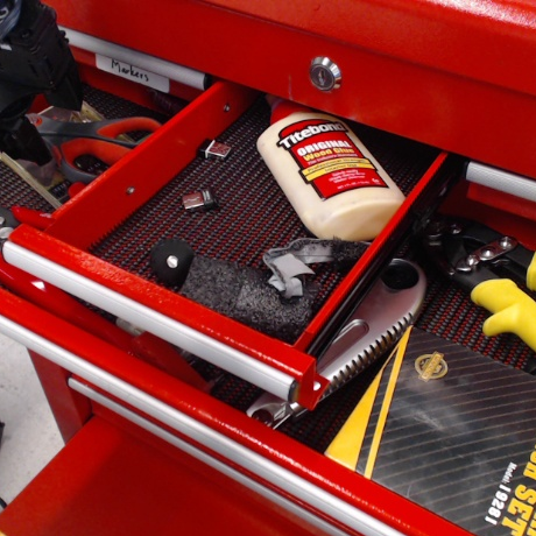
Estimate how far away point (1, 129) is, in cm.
44.8
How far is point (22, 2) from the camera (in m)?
0.413
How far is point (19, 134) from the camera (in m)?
0.448
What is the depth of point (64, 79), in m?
0.443
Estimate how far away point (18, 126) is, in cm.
44.6
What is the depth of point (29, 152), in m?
0.465
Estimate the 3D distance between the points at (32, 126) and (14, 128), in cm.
1.6
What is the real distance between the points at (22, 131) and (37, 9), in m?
0.077
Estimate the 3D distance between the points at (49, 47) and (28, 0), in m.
0.028
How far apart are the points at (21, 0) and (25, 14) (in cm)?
1.2
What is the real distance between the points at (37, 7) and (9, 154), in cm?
11.1
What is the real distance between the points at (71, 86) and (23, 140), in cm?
6.3
